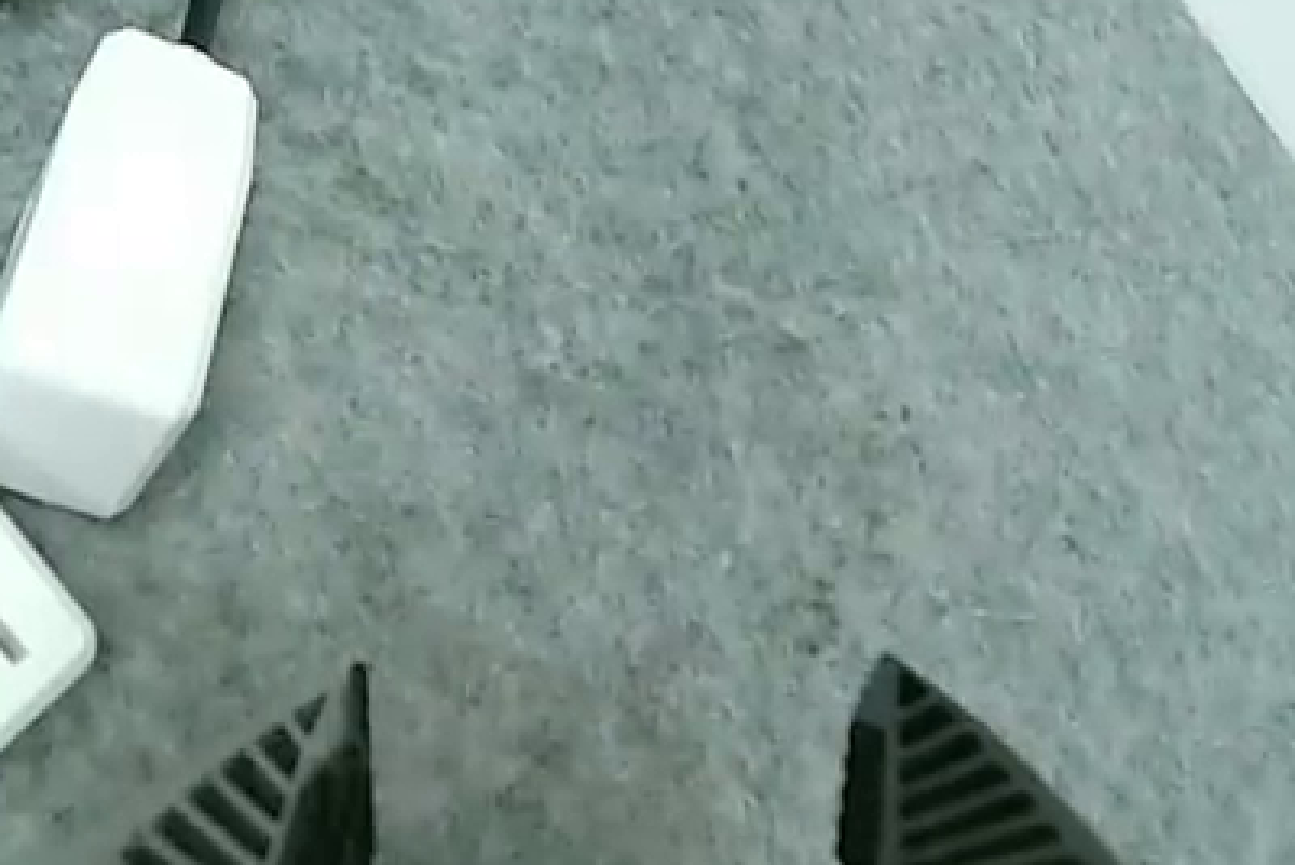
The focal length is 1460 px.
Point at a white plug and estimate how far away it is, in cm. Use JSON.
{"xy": [89, 374], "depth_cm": 14.6}
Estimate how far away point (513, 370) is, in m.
0.220
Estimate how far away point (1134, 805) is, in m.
0.282
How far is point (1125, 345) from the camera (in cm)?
33.4
